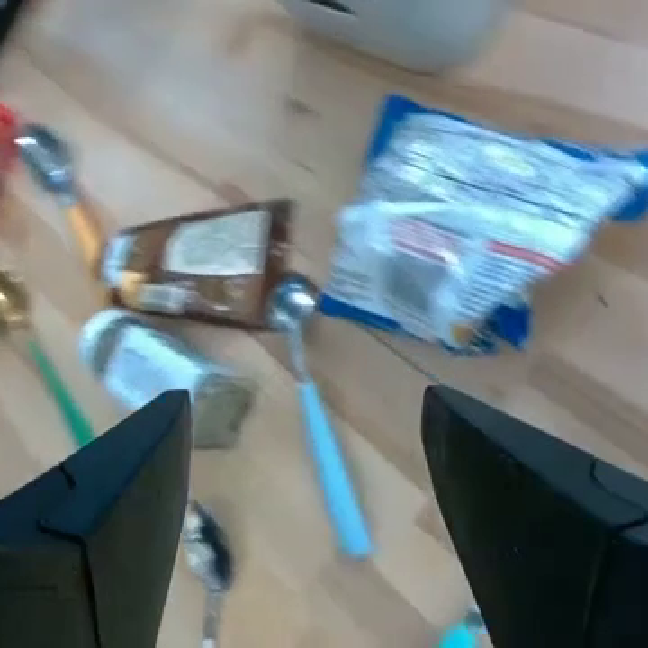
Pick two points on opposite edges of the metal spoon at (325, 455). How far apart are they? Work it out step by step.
Actual size ≈ 14.9 cm
Edges: (287, 276), (346, 552)
Apparent size = sqrt((346 - 287)^2 + (552 - 276)^2) = 282 px
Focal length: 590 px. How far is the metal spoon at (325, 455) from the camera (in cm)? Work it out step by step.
Depth = focal length * actual size / apparent size = 590 * 14.9 / 282 = 31.2 cm
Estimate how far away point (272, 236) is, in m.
0.35
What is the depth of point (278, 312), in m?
0.33
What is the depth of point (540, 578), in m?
0.07
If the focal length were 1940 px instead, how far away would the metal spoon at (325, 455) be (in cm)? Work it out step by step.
Depth = focal length * actual size / apparent size = 1940 * 14.9 / 282 = 102.5 cm
